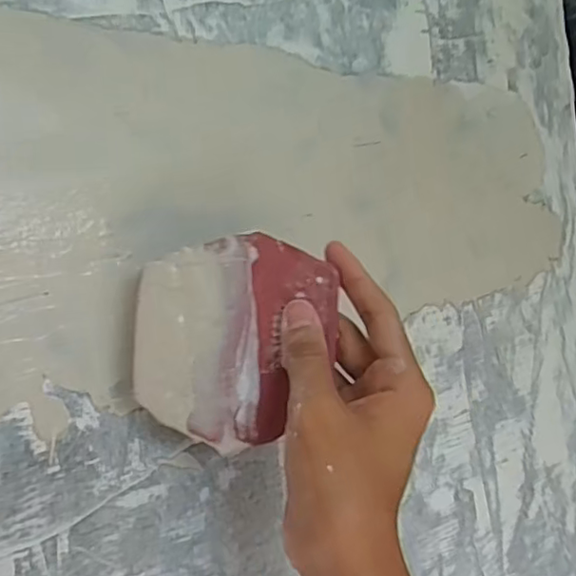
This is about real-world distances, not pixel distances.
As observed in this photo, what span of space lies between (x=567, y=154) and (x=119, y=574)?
0.48m

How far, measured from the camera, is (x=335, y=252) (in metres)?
0.30

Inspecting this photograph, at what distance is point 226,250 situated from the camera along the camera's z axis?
0.29 metres

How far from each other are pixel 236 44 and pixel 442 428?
0.930 ft

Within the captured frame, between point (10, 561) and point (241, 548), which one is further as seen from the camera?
point (241, 548)

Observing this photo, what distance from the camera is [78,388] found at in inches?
11.34

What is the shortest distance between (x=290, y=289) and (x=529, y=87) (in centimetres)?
33.7

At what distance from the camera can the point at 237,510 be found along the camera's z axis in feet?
1.09

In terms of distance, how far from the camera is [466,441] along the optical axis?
44.0cm

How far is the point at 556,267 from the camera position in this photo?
516mm

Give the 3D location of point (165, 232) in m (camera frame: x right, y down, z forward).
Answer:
(-0.063, -0.029, 0.318)

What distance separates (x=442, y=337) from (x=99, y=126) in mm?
268

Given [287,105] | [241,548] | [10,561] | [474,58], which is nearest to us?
[10,561]

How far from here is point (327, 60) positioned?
38.8cm

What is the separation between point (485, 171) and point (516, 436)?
0.21 meters

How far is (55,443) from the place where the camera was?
0.28 metres

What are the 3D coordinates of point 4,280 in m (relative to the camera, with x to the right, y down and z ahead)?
(-0.125, -0.003, 0.272)

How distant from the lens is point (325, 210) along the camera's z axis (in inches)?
14.91

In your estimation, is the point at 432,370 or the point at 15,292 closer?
the point at 15,292

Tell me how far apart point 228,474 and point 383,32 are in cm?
30.5

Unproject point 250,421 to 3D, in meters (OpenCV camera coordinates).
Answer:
(-0.018, 0.063, 0.289)

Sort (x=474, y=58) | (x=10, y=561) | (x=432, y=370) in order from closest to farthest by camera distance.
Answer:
(x=10, y=561)
(x=432, y=370)
(x=474, y=58)

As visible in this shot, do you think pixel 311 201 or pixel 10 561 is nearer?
pixel 10 561
